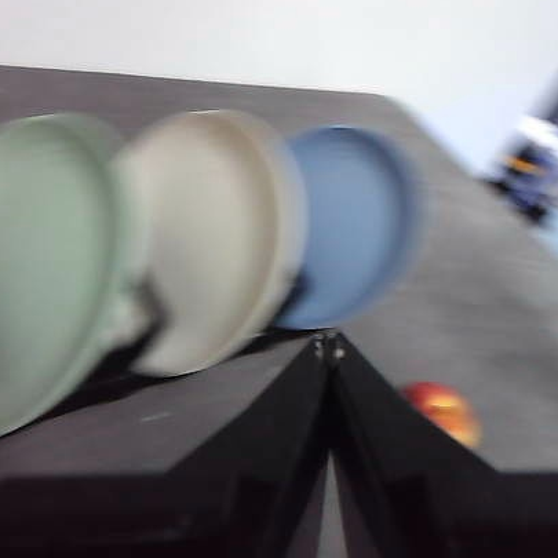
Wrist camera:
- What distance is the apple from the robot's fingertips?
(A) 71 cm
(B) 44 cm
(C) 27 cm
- B
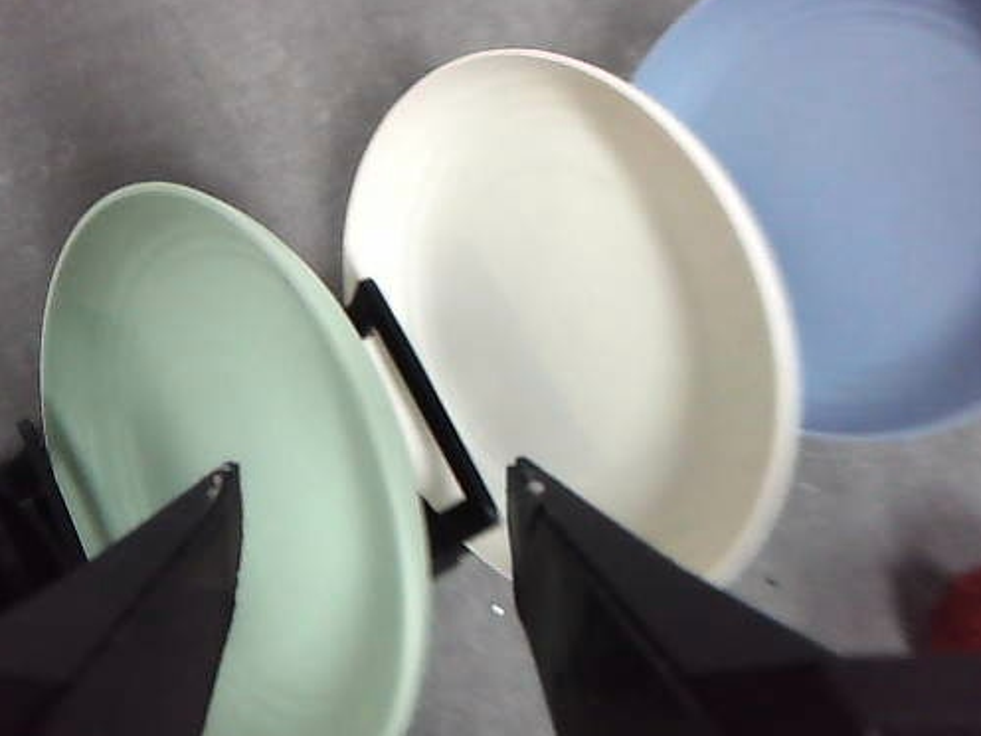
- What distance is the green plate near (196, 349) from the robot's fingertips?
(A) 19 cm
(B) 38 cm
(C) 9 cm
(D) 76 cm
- A
